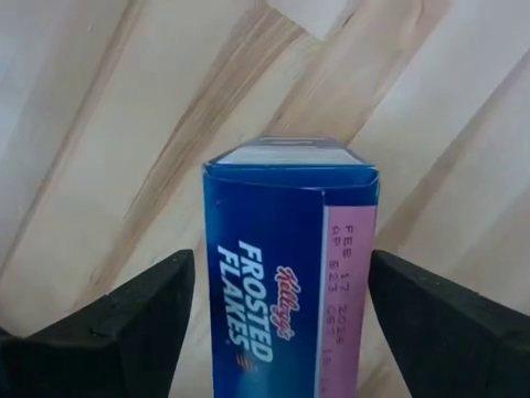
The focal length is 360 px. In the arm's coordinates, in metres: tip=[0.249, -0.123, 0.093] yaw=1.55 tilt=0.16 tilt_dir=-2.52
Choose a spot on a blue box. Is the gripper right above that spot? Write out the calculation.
Blue box: at (292, 265)
Going straight down, the gripper lands at: (282, 265)
Gap right in the image ~ 0.003 m
Gap up in the image ~ 0.007 m
Image right, in the arm's axes = (cos(yaw), sin(yaw)) = (cos(1.55), sin(1.55)) = (0.021, 1.000)
Image up, in the arm's axes = (-sin(yaw), cos(yaw)) = (-1.000, 0.021)
Move = gap right * image right + gap up * image up = 0.003 * (0.021, 1.000) + 0.007 * (-1.000, 0.021) = (-0.007, 0.003) m
New position = tip + move = (0.249, -0.123) + (-0.007, 0.003) = (0.242, -0.120) m
Distance to move = sqrt((-0.007)**2 + 0.003**2) = 0.008 m
Lined up (within 0.02 m)? 0.008 < 0.02, so yes
